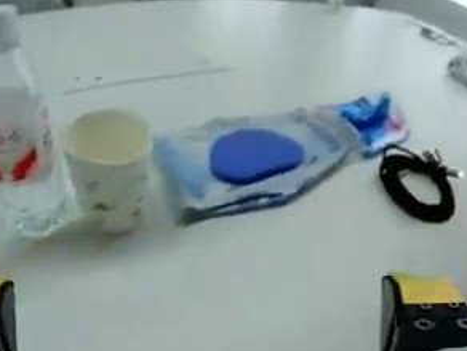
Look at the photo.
Horizontally in the camera view, the space between the cup and the bottle at [15, 145] lies on which side of the cup, right or left? Left
In this photo, which edge of the bottle at [15, 145] faces toward the cup: right or left? Right
